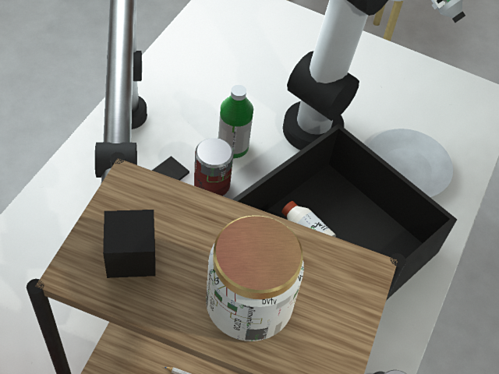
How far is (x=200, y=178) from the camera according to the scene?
1411mm

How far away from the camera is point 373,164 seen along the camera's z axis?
1415 mm

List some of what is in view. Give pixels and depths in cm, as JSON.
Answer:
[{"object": "block", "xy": [129, 243], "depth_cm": 66.0}, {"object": "jar", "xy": [253, 277], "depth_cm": 59.4}]

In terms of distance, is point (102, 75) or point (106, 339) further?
point (102, 75)

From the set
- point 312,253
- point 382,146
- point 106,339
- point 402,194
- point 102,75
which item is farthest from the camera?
point 102,75

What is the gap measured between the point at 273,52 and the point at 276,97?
0.479 ft

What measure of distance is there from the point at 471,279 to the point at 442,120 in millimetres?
800

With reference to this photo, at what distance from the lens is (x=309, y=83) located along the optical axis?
1.429 meters

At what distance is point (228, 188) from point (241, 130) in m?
0.121

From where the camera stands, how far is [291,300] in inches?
24.63

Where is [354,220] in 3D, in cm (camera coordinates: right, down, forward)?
(21.1, 6.8, 145.0)

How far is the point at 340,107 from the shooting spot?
1.462 m

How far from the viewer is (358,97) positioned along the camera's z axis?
165.5 centimetres

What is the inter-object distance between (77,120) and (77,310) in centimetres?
132.1

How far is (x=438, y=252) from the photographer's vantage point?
1.425m

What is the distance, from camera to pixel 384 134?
5.147 feet

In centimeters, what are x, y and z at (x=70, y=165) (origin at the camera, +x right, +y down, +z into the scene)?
(-36.6, -4.4, 147.5)

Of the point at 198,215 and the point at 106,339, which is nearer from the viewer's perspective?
the point at 198,215
